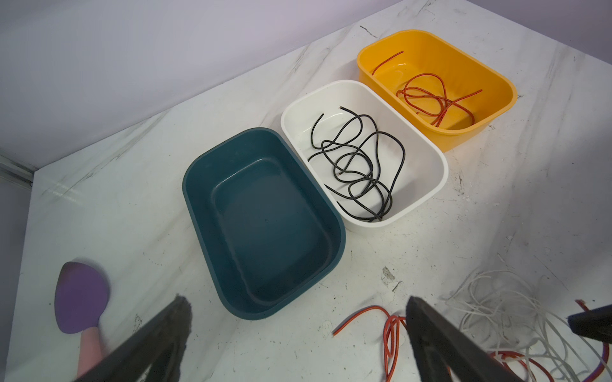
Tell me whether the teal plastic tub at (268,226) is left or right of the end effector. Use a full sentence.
Relative to my fingers, the teal plastic tub at (268,226) is on my left.
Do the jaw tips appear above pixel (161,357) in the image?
Yes.
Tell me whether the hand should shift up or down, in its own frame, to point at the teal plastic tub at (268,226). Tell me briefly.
Shift down.
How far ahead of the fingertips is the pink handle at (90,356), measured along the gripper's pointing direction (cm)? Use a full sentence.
In the pointing direction, the distance still to close between the jaws and the pink handle at (90,356) is 9.3 centimetres.
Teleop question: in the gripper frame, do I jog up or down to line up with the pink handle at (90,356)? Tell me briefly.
It's down in the gripper's frame.
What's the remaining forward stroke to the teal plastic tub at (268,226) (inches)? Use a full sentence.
Counting only the direction the gripper points, the teal plastic tub at (268,226) is ahead of the jaw tips by 8.4 inches.
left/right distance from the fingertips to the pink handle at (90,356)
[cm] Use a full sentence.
Taken left-right from the claw, the pink handle at (90,356) is located 26.0 centimetres to the left.
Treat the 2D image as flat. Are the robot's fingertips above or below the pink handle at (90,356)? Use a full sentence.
In the 2D image, the robot's fingertips are above the pink handle at (90,356).
